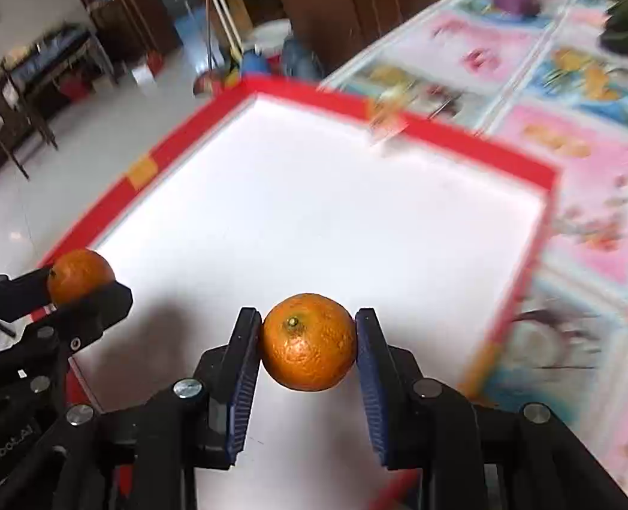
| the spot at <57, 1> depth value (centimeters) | 278.6 |
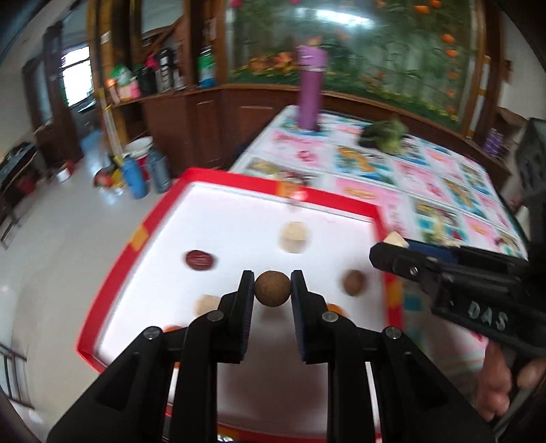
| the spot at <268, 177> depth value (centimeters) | 31.9 |
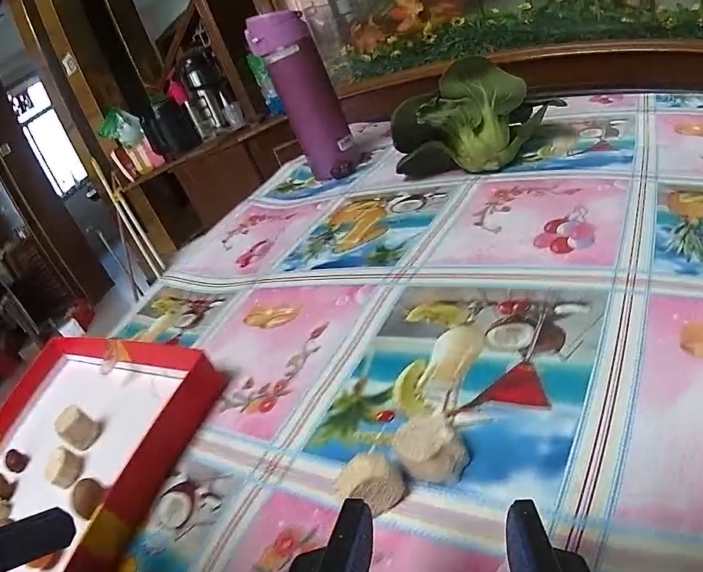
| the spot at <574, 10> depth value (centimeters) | 100.5 |
